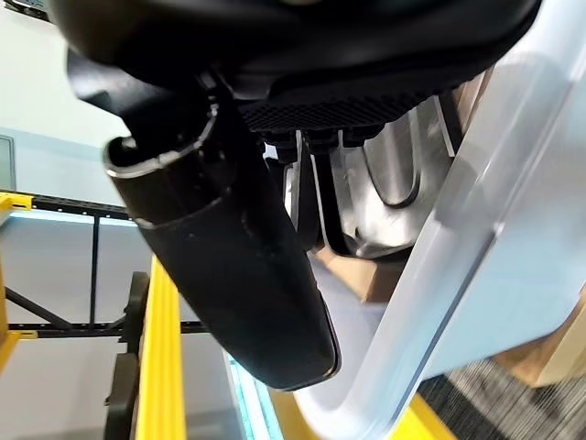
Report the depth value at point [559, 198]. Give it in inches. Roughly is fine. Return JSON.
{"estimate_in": 7}
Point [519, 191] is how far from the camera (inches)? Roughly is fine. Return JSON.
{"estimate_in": 5}
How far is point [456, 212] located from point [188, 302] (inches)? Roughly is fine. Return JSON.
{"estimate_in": 5}
